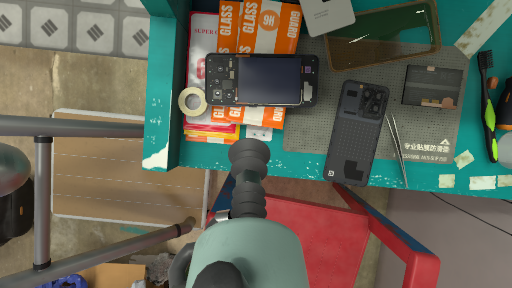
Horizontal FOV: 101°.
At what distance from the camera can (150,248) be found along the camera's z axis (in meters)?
1.163

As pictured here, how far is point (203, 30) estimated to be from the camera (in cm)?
31.9

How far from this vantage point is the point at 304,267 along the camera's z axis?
2.66 inches

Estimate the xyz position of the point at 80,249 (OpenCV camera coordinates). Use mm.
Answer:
(-962, 578, 1165)

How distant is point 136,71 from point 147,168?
0.981 metres

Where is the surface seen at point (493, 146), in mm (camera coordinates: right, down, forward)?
(371, 4, 332)

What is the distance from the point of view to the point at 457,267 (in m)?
0.731

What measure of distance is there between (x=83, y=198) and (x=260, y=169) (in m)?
1.221

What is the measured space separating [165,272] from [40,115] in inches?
40.61

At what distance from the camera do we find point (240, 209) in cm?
8.8

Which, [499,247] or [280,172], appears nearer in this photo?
[280,172]

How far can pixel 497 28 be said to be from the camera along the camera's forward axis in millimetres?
327

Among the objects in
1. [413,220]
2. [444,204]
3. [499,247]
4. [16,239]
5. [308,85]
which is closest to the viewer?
[308,85]

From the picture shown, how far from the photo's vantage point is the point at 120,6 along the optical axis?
41.29 inches

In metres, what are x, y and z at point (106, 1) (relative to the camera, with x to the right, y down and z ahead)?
(-0.736, -0.702, 1.047)

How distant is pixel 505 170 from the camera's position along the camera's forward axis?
348mm

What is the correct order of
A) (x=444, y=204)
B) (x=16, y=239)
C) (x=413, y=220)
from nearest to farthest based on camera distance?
(x=444, y=204)
(x=413, y=220)
(x=16, y=239)

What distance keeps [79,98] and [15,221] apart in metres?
0.680

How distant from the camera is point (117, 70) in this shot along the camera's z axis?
3.533ft

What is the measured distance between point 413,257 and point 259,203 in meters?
0.594

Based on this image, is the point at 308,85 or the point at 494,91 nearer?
the point at 308,85

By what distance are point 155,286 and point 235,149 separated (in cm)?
129.9
